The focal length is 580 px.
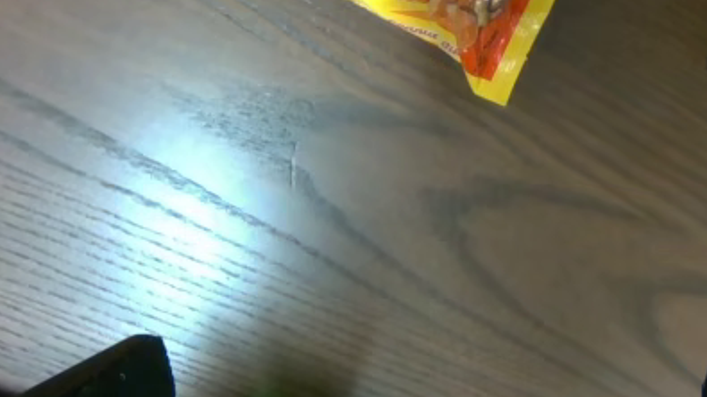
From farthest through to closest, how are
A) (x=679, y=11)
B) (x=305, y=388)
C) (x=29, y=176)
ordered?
(x=305, y=388), (x=29, y=176), (x=679, y=11)

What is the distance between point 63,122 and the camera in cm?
26.2

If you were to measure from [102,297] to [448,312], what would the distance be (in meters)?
0.16

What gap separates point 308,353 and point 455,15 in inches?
6.87

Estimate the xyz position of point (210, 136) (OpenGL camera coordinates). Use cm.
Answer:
(-6.1, 2.7, -26.3)

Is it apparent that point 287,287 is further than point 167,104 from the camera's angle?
Yes

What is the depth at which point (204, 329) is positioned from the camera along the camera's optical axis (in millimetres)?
289

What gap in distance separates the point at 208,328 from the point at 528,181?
16.6 centimetres

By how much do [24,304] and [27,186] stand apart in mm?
56

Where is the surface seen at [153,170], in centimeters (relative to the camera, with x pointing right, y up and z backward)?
(-8.6, 1.3, -26.8)

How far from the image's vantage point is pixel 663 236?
0.27 metres

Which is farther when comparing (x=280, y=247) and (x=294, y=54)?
(x=280, y=247)

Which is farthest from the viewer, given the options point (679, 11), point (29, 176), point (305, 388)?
point (305, 388)

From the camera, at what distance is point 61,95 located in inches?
10.19

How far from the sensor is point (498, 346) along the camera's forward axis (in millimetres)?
291

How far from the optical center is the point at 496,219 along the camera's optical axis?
0.892ft

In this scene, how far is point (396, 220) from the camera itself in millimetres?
273

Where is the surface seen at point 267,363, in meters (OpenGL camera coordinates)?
(-0.040, -0.080, -0.294)

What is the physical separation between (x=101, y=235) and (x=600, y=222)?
0.758ft

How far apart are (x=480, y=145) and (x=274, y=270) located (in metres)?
0.11

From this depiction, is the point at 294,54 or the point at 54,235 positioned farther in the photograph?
the point at 54,235

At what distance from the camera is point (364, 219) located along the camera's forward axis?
27.3 cm

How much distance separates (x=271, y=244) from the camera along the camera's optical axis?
27.7 centimetres
